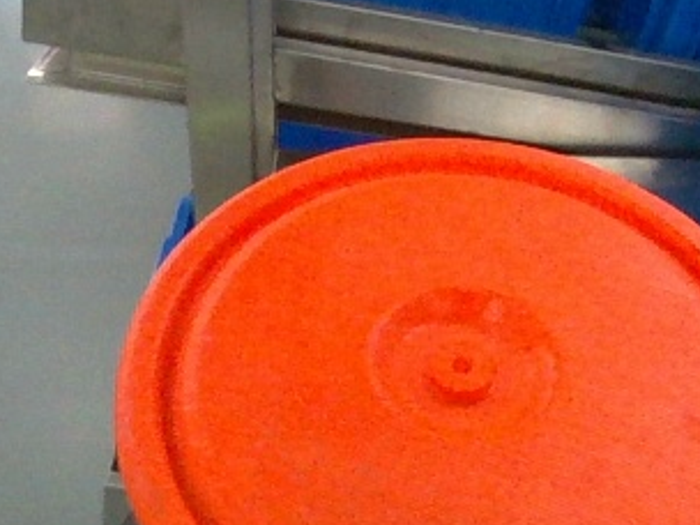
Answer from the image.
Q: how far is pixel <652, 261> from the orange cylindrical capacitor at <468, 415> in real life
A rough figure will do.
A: 2 cm.
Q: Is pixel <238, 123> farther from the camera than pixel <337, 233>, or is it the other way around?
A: Pixel <238, 123>.
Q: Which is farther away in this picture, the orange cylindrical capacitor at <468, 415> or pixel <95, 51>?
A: Pixel <95, 51>.
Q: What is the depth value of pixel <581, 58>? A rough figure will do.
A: 73 cm.
